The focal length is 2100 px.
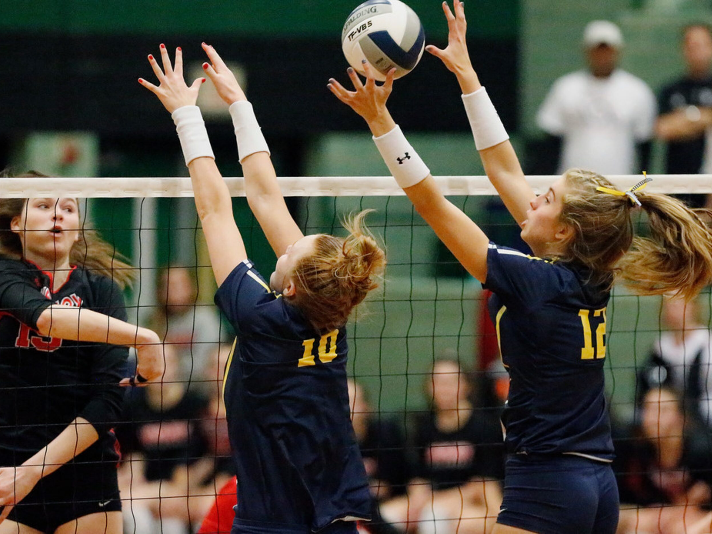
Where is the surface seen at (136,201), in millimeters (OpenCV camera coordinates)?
(-1962, -587, 18764)

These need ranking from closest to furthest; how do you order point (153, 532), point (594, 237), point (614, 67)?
point (594, 237), point (153, 532), point (614, 67)

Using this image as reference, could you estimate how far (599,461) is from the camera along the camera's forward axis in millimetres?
7126

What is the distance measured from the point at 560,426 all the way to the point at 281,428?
1069 mm

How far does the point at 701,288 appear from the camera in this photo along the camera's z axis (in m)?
7.54

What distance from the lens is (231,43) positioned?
61.8 ft

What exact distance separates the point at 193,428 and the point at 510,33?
7.73m

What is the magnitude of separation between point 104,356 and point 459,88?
1138 centimetres

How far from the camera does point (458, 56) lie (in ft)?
25.2

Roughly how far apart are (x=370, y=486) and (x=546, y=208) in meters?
1.79

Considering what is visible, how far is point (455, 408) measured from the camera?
12165 millimetres

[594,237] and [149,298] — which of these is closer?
[594,237]

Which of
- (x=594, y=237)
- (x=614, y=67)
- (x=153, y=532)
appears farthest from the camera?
(x=614, y=67)

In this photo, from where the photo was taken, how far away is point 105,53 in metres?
18.6

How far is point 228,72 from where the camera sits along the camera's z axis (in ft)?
24.4

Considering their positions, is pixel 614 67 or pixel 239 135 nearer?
pixel 239 135

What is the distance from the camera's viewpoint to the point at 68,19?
18.6m

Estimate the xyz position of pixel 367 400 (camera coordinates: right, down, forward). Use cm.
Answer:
(8, 91, 1441)

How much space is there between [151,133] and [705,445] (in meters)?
7.89

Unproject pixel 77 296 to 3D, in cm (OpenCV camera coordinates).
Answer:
(-109, 12, 821)

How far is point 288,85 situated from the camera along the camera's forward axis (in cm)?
1891

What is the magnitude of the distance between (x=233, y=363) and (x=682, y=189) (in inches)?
105
